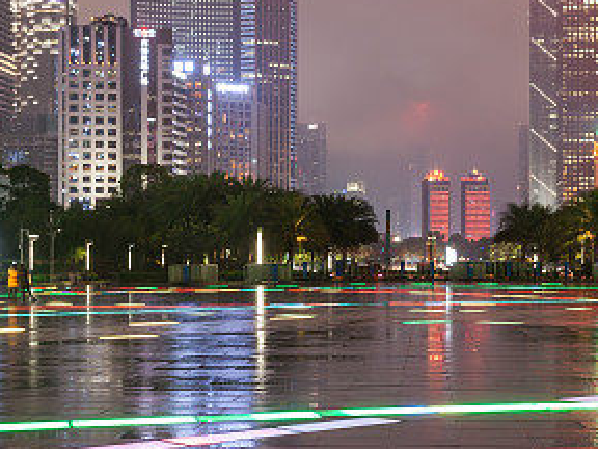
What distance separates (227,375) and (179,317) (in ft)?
58.6

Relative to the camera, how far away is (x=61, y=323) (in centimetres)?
3028

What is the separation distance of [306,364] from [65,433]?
7298 mm

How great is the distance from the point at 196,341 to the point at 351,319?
10.4 m

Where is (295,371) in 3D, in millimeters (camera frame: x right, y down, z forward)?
(-23, 2360, 16616)

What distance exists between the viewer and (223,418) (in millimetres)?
11460

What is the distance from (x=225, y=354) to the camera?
19.7 metres

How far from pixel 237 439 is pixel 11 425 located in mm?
2677

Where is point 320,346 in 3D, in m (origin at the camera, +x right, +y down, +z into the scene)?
(0.49, 2.55, 21.56)

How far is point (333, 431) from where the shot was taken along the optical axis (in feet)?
34.4

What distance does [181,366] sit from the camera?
57.0 ft

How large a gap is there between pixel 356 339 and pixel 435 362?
5.75m

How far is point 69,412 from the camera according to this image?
1222cm

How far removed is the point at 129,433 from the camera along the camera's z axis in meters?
10.7

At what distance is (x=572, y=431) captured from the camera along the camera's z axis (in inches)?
405

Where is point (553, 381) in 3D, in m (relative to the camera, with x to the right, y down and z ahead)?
(3.71, 2.29, 14.64)

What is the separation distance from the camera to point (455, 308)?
3927cm
